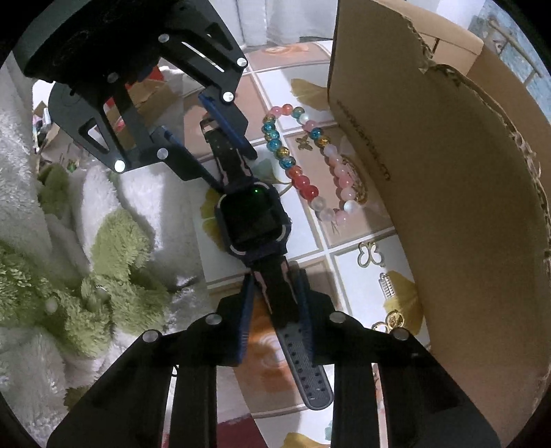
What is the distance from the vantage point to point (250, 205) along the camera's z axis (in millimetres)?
137

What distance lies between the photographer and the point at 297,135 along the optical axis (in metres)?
0.167

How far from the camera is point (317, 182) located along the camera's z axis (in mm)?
155

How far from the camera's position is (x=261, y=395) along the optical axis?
4.59 inches

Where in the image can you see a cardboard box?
[430,172]

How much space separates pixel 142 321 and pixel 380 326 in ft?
0.595

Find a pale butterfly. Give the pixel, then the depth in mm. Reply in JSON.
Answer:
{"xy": [370, 253], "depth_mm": 139}

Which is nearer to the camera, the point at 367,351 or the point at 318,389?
the point at 367,351

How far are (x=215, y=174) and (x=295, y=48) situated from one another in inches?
8.55

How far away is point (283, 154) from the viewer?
15.8 centimetres

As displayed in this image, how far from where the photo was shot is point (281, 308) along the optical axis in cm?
12.1

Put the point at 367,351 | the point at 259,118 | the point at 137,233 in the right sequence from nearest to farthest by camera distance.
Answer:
the point at 367,351, the point at 137,233, the point at 259,118

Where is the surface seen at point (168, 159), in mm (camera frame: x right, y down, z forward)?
(-73, -48, 128)

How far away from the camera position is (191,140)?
0.565ft

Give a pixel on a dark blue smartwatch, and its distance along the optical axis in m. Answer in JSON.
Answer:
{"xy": [253, 217], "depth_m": 0.135}

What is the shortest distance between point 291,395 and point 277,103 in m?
0.247

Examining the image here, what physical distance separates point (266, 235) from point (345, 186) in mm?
71

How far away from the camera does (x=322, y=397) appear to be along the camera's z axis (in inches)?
3.76

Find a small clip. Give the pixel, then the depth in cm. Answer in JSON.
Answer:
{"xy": [387, 286], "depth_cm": 13.2}

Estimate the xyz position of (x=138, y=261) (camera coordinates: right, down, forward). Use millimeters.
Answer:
(-110, 27, 147)

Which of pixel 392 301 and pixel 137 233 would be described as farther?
pixel 137 233
